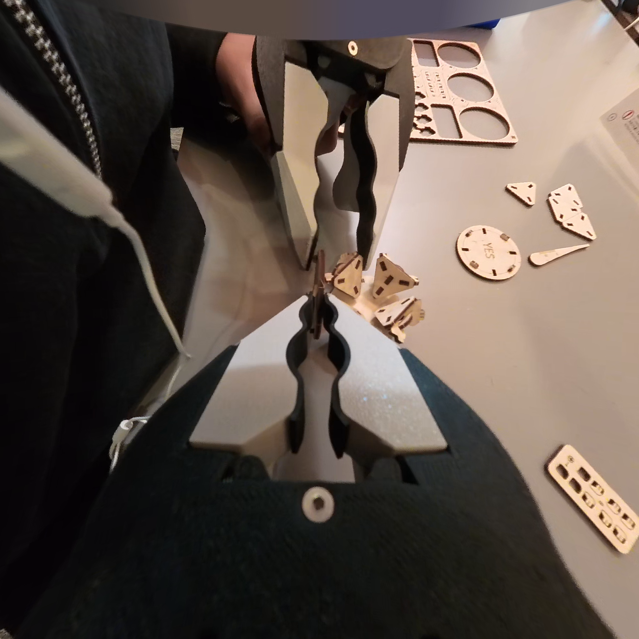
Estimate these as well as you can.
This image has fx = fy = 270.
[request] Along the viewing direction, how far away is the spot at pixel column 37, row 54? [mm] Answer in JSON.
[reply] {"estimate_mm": 87}
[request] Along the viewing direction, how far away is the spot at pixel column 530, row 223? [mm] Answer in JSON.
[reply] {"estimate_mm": 239}
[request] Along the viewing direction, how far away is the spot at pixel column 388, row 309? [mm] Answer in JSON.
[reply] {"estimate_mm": 177}
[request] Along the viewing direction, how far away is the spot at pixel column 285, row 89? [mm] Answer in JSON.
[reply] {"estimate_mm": 134}
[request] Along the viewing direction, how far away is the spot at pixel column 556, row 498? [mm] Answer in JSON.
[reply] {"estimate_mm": 159}
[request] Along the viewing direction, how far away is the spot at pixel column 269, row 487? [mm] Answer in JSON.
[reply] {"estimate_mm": 52}
